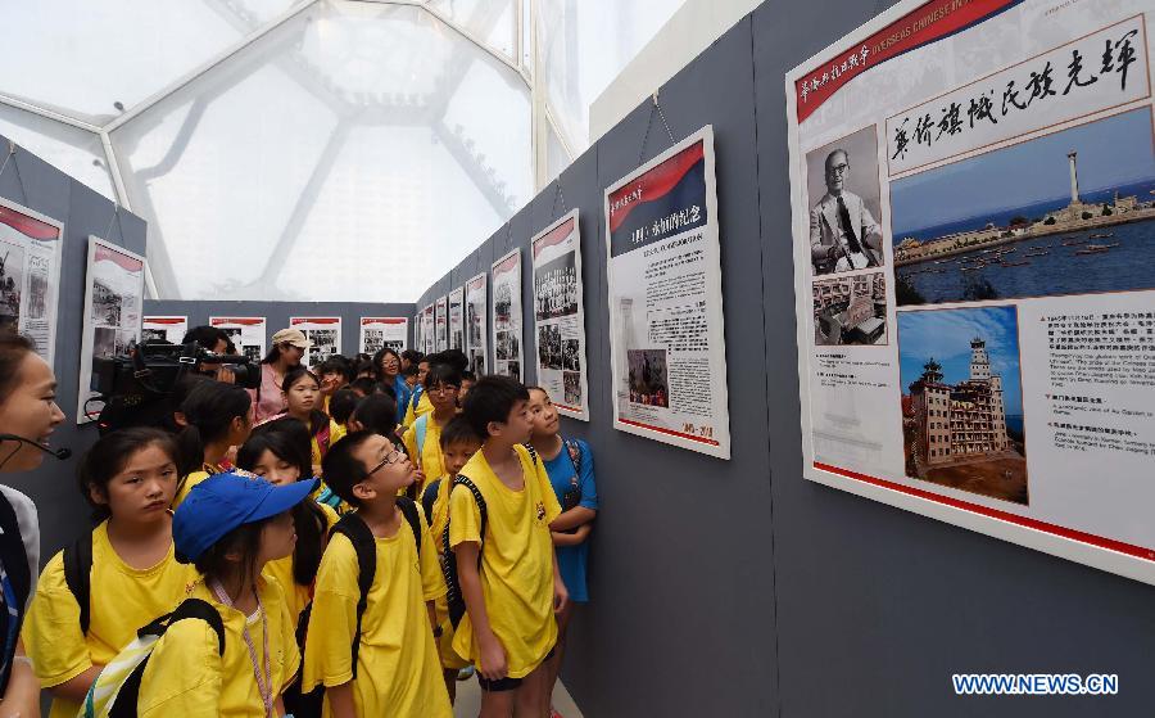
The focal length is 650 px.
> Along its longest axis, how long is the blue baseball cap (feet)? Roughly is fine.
I make the blue baseball cap about 1 ft.
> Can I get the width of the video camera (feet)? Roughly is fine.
Best guess: 1 ft.
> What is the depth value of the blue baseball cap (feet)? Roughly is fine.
Around 4 ft.
